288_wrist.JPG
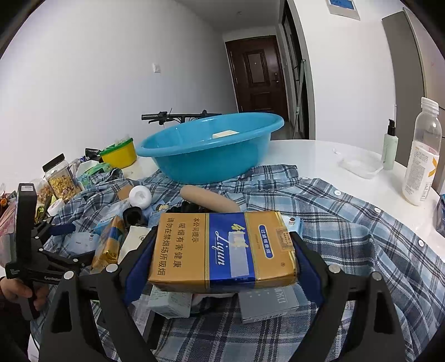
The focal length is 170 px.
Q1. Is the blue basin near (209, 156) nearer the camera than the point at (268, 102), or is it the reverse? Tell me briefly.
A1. The blue basin near (209, 156) is closer to the camera.

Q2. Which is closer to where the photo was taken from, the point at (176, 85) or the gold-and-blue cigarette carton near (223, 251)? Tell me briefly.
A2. Should be the gold-and-blue cigarette carton near (223, 251).

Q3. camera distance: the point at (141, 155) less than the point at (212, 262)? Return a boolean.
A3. false

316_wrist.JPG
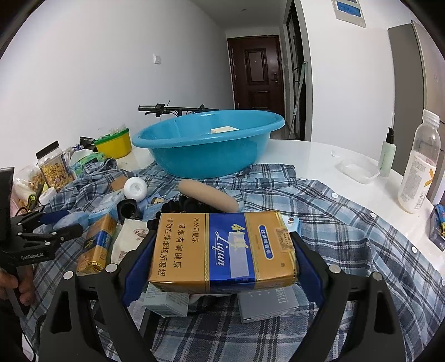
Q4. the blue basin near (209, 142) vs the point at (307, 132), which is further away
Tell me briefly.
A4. That would be the point at (307, 132).

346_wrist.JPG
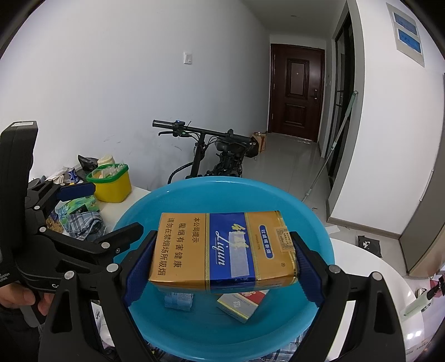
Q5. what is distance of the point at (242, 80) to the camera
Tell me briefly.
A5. Approximately 76.4 inches.

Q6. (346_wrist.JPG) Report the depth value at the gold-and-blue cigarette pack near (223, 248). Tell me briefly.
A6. That's 3.7 inches.

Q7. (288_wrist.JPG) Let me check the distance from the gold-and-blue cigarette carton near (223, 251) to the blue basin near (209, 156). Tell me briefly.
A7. My estimate is 7.9 inches.

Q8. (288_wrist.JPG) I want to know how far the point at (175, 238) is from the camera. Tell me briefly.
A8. Close to 3.8 inches.

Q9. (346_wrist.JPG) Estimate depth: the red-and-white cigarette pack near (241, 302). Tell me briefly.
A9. The red-and-white cigarette pack near (241, 302) sits about 8.1 inches away.

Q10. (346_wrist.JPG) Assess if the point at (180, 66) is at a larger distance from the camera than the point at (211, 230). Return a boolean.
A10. true

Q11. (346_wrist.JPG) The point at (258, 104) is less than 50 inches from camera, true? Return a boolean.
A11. false

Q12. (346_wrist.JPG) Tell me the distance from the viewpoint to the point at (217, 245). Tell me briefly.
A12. Its depth is about 3.8 inches.

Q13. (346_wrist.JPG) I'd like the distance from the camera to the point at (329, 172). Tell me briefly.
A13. The camera is 82.4 inches from the point at (329, 172).

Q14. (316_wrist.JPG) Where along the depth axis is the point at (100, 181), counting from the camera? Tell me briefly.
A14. Looks like 12.4 inches.

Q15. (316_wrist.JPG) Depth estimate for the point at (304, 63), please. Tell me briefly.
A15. Looks like 44.5 inches.

